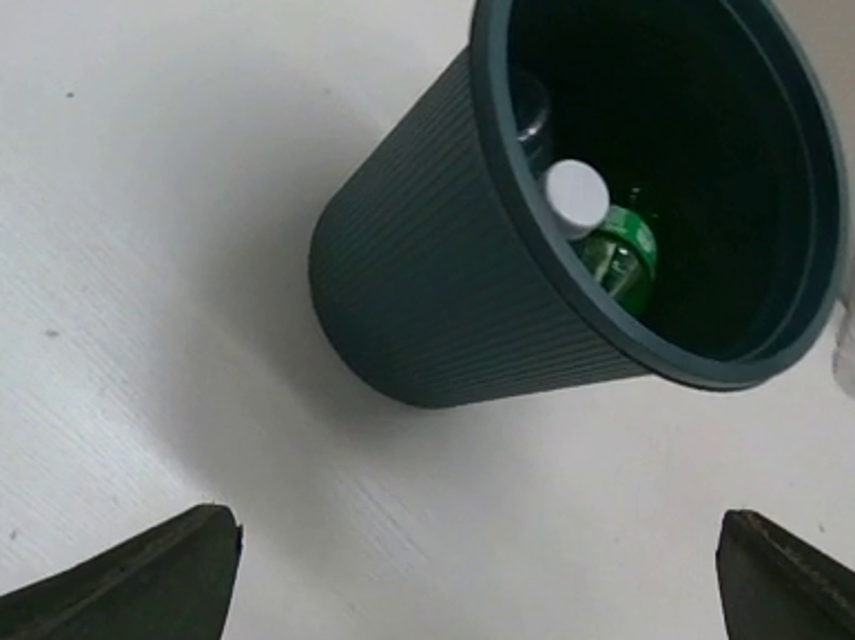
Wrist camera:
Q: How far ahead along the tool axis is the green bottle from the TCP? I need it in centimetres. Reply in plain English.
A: In the pointing direction, the distance still to close between the jaws and the green bottle is 27.4 cm.
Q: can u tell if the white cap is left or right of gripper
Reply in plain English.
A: For alignment with the white cap, the direction of travel is right.
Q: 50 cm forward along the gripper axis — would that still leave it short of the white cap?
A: No.
